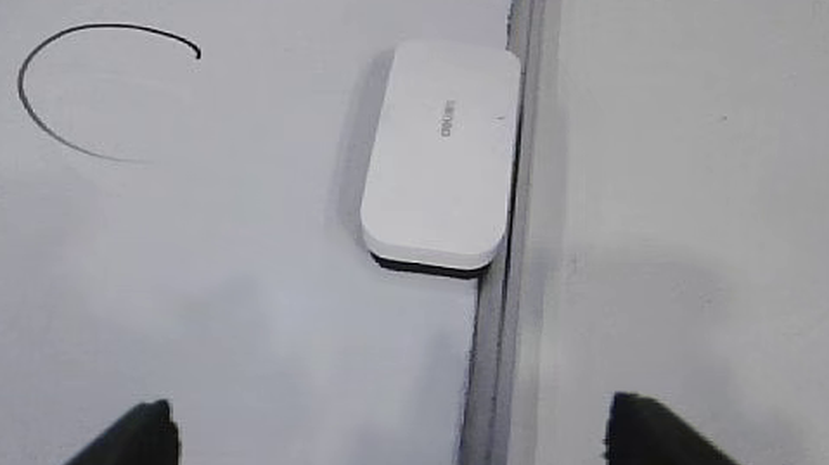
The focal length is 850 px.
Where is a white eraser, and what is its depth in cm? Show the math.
Pixel: (435, 211)
Opposite edges: (374, 147), (513, 164)
Span in pixels = √((513 - 374)² + (164 - 147)²) = 140 px
Real span ≈ 6.1 cm
Depth = focal length · real span / span in pixels = 850 · 6.1 / 140 = 37.0 cm
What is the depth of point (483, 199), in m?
0.357
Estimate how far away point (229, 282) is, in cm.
35.6
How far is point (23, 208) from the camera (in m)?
0.372
